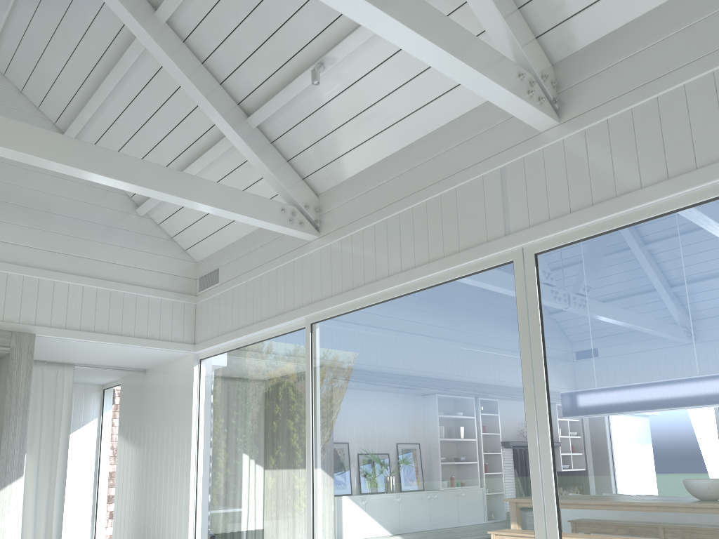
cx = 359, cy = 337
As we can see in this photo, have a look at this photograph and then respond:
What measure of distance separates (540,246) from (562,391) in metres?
0.87

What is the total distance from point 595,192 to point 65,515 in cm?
814

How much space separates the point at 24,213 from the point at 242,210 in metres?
2.57

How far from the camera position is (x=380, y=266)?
15.5 feet

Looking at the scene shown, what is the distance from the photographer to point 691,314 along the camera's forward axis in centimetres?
300

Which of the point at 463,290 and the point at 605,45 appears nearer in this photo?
the point at 605,45

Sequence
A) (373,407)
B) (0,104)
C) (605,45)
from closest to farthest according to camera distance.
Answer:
(605,45) < (373,407) < (0,104)

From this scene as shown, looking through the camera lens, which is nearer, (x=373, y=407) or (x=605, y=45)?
(x=605, y=45)

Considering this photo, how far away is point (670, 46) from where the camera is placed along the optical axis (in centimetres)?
320

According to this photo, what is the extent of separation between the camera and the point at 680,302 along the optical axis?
3.04 m

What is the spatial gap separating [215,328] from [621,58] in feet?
15.1

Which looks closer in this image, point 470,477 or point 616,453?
point 616,453

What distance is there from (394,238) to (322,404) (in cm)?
149

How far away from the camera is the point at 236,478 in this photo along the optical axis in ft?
19.9

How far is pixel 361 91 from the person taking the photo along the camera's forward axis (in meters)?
4.45

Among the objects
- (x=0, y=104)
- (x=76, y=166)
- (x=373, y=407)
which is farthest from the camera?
(x=0, y=104)

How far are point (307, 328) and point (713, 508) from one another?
3.37 meters

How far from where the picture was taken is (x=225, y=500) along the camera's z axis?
616 cm

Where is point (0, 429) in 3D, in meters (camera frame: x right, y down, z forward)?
(-3.21, 0.82, 5.53)

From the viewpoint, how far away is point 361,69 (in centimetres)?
432

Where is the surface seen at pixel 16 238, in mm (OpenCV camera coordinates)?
(-3257, -935, 5878)

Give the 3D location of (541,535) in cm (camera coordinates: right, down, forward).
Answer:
(101, 110, 344)

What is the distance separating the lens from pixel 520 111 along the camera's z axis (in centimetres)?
352
